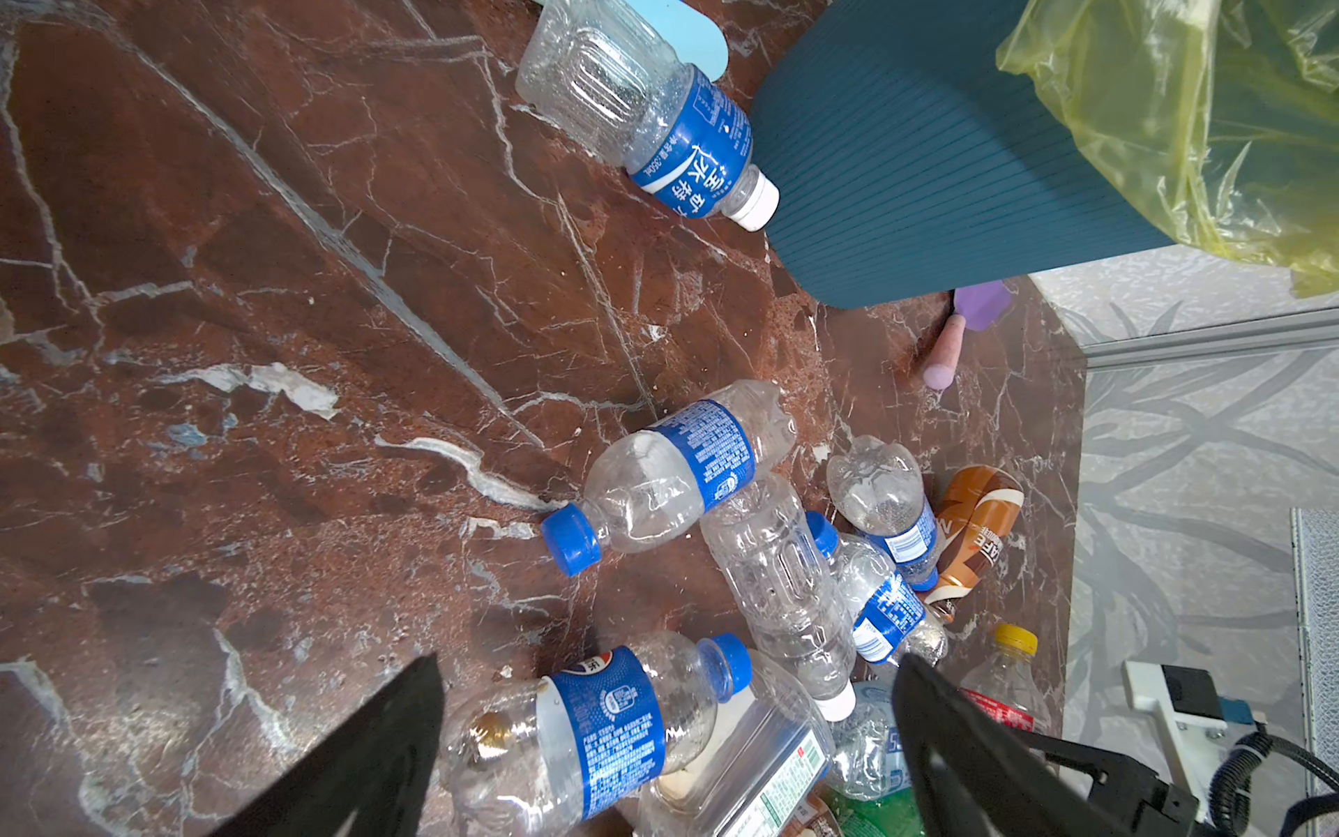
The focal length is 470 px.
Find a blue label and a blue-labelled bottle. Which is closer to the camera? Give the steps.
Blue label: pixel (690, 176), depth ≈ 26.1 cm
Blue-labelled bottle: pixel (602, 74), depth ≈ 22.6 cm
Compare the depths: 22.6 < 26.1
Closer to the camera: blue-labelled bottle
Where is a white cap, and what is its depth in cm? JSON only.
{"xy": [755, 213], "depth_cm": 29.9}
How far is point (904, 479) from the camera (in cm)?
32.1
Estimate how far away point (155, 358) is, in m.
0.175
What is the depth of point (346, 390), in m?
0.207
